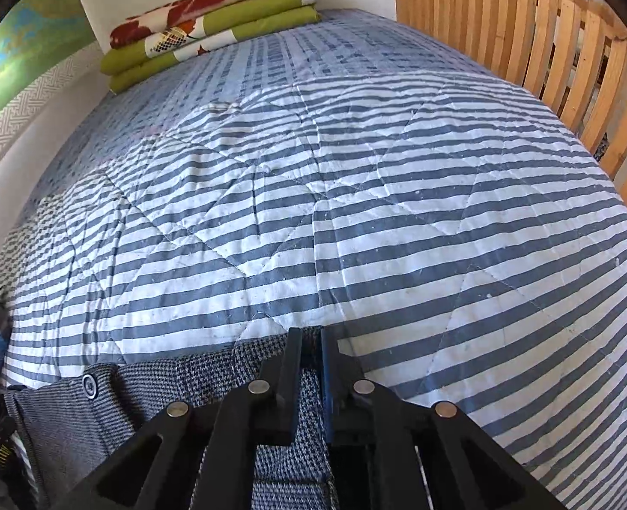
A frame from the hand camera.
Question: The spot at (x=498, y=161) farther than the trousers at (x=160, y=399) by? Give it in centimetres.
Answer: 7.8

Question: What is the direct line distance between the trousers at (x=160, y=399) and the spot at (x=488, y=292)? Give it in centimetres.
Answer: 21.0

Question: Is the distance from the camera to the spot at (x=241, y=235) smaller than the distance from the camera to the spot at (x=127, y=140)? Return a boolean.
Answer: True

Question: What's the depth to the spot at (x=505, y=155)? Give it in centimetres.
Answer: 19.8

